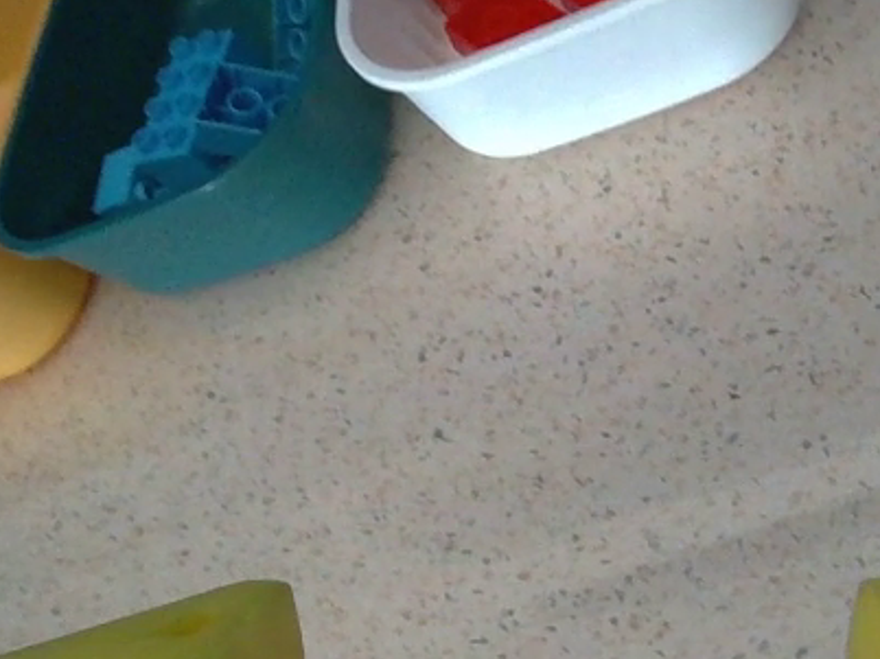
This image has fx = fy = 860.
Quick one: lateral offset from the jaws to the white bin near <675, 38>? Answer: 3.3cm to the right.
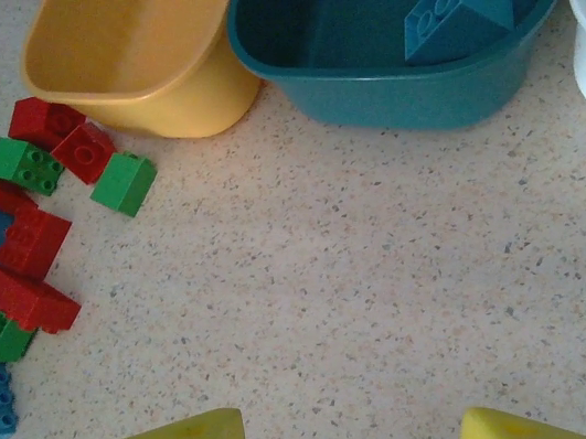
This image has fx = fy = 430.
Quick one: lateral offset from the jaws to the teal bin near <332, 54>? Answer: 1.0cm to the left.
